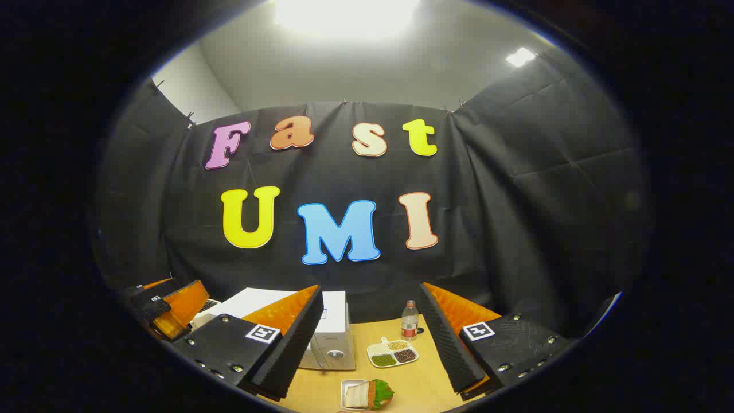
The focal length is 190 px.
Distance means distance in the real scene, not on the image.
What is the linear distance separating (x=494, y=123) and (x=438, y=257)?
825mm

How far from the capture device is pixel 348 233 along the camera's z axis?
792 millimetres

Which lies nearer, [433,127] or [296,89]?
[433,127]

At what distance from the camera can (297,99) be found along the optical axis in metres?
1.693

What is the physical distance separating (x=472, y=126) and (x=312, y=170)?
89.7 centimetres

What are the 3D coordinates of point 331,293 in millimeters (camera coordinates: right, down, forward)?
(-132, 335, 578)

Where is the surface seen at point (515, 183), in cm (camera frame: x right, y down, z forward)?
(63.5, -13.2, 59.5)

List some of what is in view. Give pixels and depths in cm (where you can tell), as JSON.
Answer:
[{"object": "microwave", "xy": [331, 336], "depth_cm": 32.9}, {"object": "small bottle", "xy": [409, 321], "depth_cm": 51.4}, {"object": "small white tray", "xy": [343, 387]}]

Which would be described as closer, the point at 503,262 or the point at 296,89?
the point at 503,262

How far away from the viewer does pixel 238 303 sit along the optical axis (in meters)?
0.401

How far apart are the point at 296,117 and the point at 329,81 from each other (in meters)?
1.260

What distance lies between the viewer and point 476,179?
2.733ft

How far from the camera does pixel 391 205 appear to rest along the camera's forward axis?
84.3cm

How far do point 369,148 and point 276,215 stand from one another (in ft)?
1.858

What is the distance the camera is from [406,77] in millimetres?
1438

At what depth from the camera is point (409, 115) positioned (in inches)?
36.94

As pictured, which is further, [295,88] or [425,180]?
[295,88]

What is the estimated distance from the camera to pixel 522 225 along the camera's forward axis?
569mm
